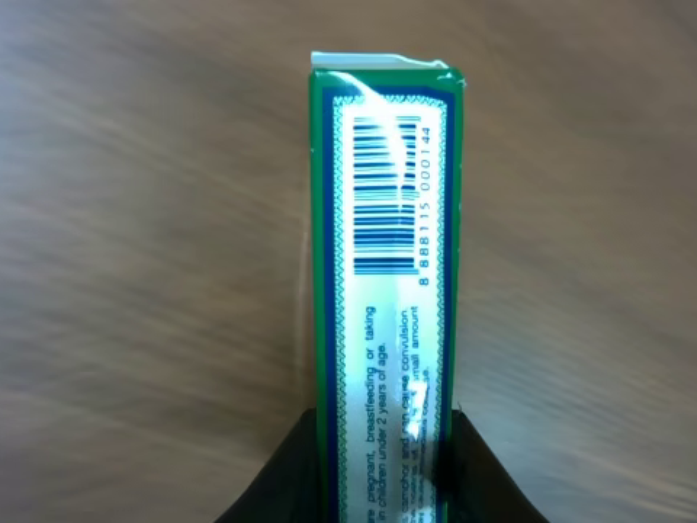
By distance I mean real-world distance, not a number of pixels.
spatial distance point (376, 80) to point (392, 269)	27 millimetres
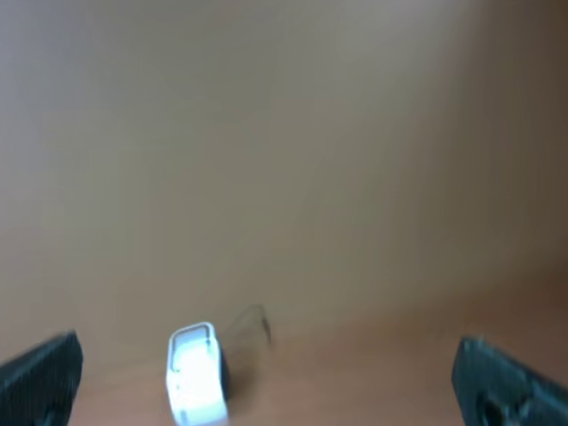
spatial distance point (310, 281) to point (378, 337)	156 millimetres
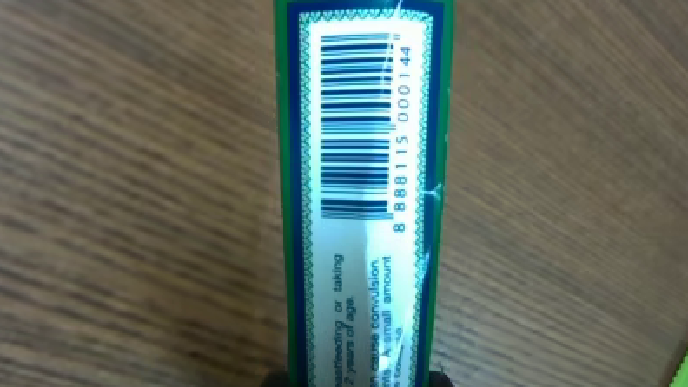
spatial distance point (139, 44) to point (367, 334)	76 millimetres
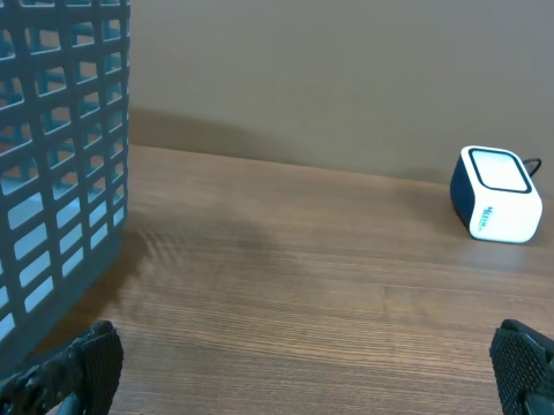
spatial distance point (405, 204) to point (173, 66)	400 millimetres
